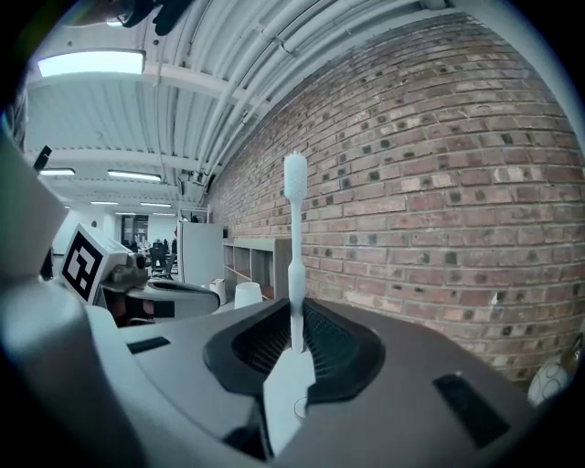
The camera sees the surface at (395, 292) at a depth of 394mm.
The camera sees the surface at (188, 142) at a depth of 1738mm.
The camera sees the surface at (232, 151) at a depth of 1753mm.
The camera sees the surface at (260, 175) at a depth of 1095mm.
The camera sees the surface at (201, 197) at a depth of 3538mm.
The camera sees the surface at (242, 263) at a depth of 1093mm.
